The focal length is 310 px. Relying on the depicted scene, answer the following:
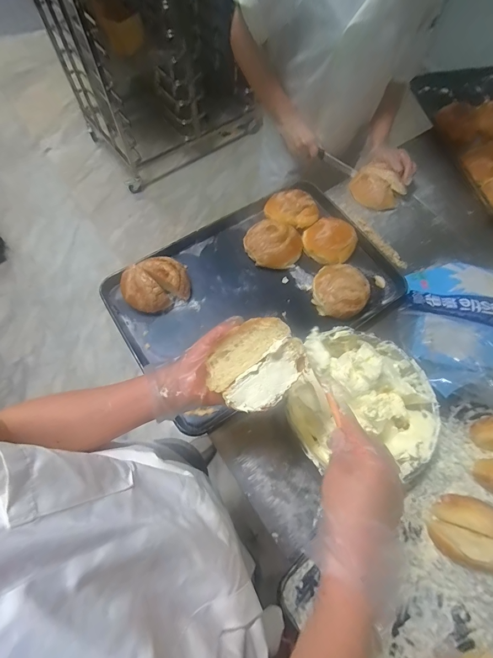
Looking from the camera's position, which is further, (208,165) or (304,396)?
(208,165)

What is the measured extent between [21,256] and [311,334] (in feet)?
5.809

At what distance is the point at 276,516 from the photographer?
553 millimetres

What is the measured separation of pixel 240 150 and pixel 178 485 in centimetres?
212.3

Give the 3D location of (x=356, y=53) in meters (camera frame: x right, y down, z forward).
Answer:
(0.255, -0.637, 0.723)

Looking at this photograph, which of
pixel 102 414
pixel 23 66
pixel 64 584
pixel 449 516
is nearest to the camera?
pixel 64 584

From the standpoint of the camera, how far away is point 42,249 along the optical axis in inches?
63.99

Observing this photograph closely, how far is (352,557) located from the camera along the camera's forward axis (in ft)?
0.857

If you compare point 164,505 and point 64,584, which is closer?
point 64,584

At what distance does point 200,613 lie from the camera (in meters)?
0.288

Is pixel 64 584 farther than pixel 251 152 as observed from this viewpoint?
No

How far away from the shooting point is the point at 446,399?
630 mm

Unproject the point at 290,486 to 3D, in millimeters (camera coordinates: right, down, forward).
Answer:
(81, 287, 571)

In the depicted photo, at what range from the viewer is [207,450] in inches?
50.33

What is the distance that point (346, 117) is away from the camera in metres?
0.867

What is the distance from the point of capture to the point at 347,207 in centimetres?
83.6

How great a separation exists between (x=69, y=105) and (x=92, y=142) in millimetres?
375

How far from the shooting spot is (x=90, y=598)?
0.205m

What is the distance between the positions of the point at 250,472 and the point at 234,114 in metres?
2.099

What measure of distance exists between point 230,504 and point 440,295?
110.4 cm

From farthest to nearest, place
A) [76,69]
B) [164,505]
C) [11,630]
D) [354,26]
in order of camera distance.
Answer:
[76,69] → [354,26] → [164,505] → [11,630]

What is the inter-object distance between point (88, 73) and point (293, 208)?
1.574m

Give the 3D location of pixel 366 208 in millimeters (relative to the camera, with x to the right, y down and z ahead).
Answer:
(318, -318, 828)
